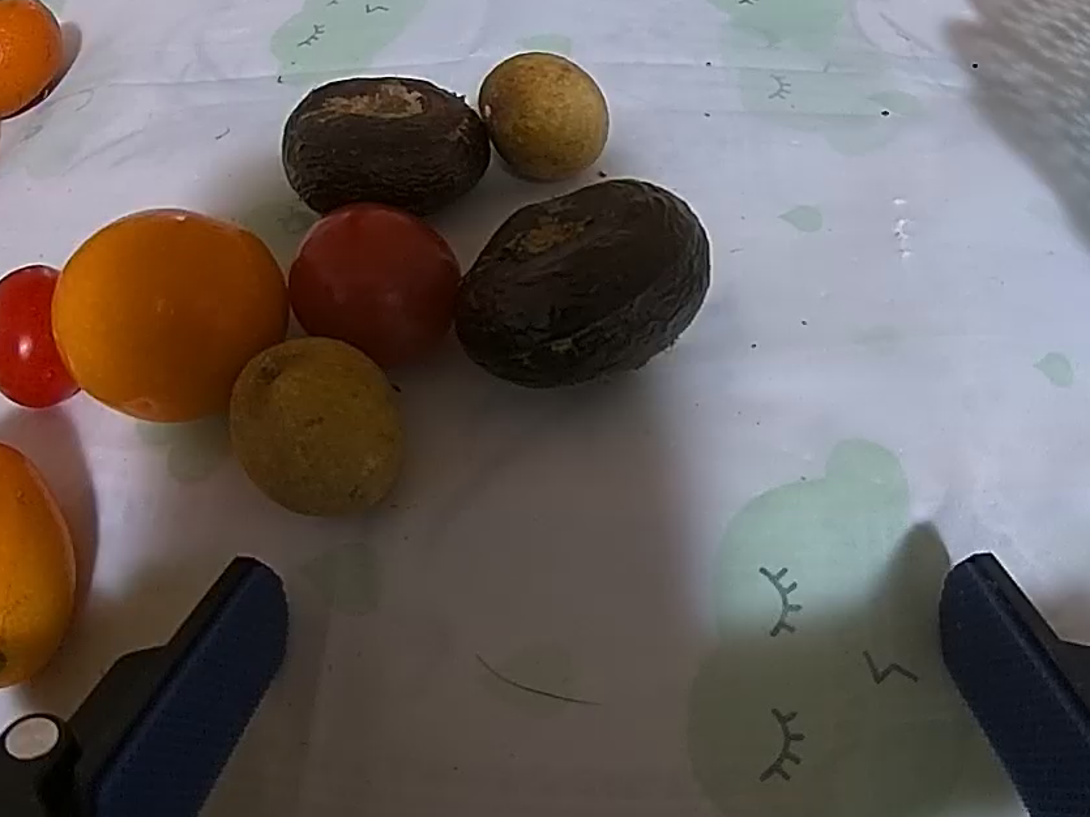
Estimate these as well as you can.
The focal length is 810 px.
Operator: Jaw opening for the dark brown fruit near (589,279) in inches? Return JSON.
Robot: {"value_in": 1.6}
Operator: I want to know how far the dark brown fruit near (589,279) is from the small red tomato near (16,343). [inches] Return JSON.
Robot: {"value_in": 4.2}
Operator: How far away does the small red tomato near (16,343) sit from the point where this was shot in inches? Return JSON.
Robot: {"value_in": 4.7}
